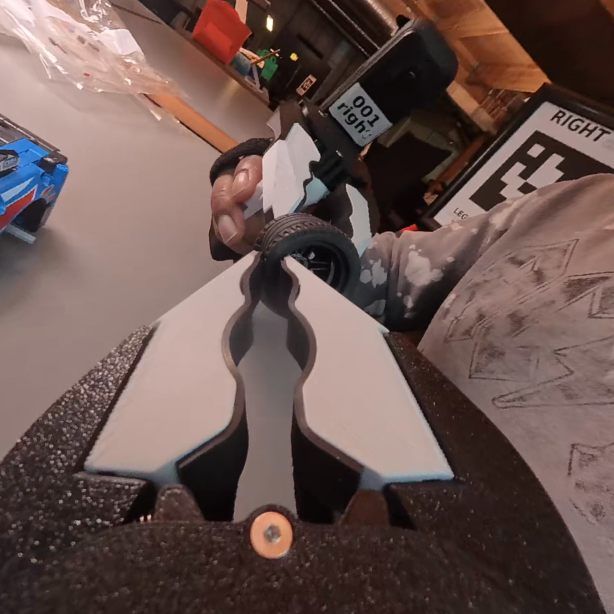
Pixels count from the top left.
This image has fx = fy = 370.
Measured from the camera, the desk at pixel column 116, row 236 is 29.0 centimeters away.
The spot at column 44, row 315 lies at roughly 19.6 centimeters from the camera.
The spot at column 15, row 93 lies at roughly 33.7 centimeters from the camera.
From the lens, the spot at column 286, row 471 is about 24.1 centimeters away.
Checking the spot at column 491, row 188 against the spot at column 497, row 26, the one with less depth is the spot at column 491, row 188.
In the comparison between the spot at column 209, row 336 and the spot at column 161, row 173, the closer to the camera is the spot at column 209, row 336.
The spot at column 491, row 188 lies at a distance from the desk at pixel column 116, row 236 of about 67.8 centimeters.
